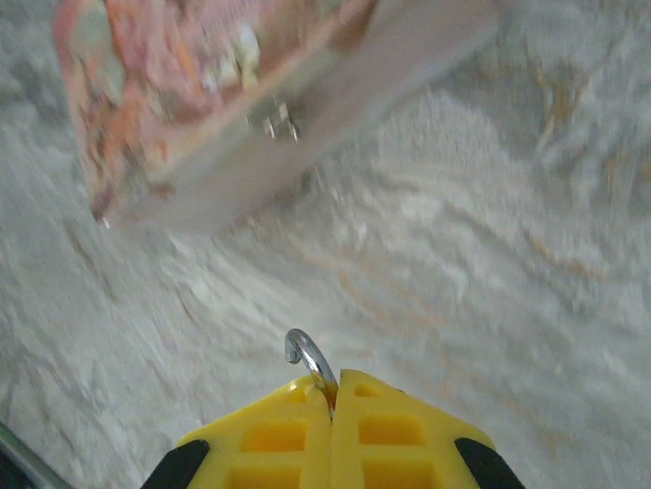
* **range the point at (445, 369) to the point at (532, 115) (centimetres):** 14
* **measured depth of the point at (102, 151) (centimetres):** 23
* **lens-to-point at (477, 184) distance (centimetres):** 21
* **the point at (532, 115) z-depth (centimetres):** 20
* **true distance the point at (375, 181) to the point at (477, 184) (centimetres):** 6
* **larger camera distance the point at (242, 389) or the point at (445, 369):** point at (242, 389)
* **the point at (375, 181) depth from viewpoint (centimetres):** 24
* **measured depth of the point at (448, 311) (centimetres):** 21
